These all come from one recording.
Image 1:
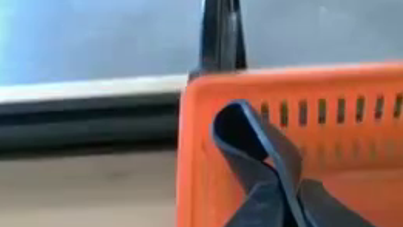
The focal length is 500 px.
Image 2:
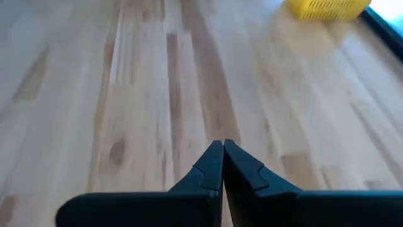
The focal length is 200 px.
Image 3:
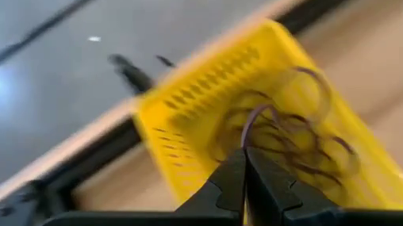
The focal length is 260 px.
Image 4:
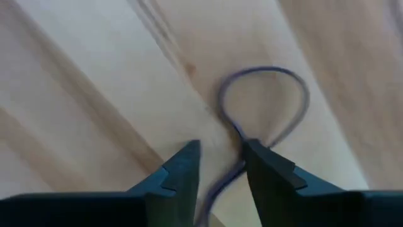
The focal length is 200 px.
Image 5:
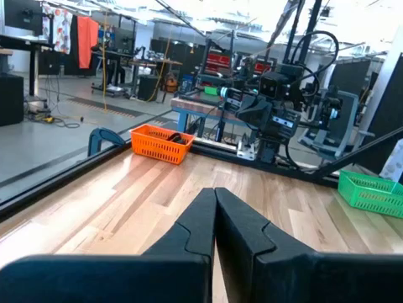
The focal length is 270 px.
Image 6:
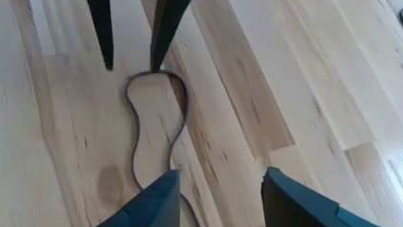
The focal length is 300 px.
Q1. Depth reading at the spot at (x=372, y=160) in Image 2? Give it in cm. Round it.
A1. ~26cm.

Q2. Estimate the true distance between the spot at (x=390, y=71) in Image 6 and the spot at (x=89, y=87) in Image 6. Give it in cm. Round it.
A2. ~31cm.

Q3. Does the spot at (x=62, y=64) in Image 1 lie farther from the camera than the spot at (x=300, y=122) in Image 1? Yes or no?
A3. Yes.

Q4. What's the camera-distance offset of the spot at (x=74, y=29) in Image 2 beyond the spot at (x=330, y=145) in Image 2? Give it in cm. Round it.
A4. ~9cm.

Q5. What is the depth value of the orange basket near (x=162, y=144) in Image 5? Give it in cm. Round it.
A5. ~66cm.

